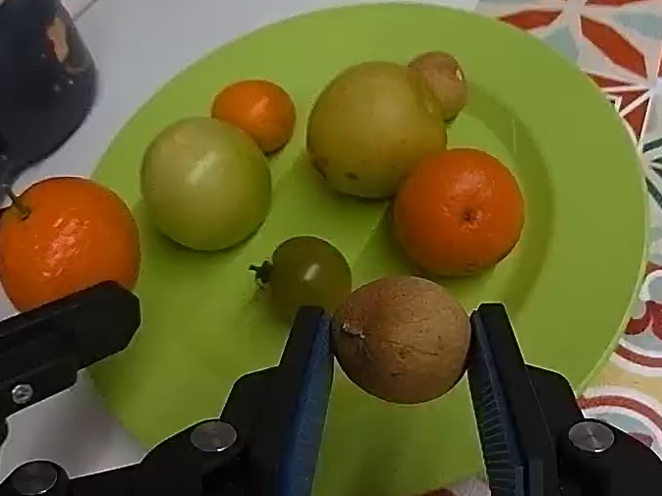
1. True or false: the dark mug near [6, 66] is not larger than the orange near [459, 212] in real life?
False.
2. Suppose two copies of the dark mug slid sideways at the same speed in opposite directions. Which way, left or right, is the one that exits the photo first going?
Left.
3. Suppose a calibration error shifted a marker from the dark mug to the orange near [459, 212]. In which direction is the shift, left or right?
Right.
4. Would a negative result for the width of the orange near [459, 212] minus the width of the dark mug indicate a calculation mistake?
No.
